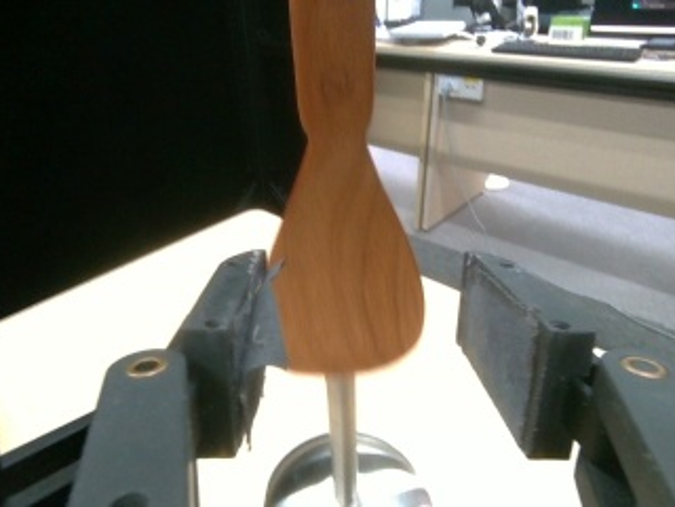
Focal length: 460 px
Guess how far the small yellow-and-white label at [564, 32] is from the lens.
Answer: 76.3 in
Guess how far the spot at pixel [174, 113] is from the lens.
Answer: 50.4 in
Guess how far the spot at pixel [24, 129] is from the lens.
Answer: 37.5 in
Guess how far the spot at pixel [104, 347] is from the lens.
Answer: 19.9 in
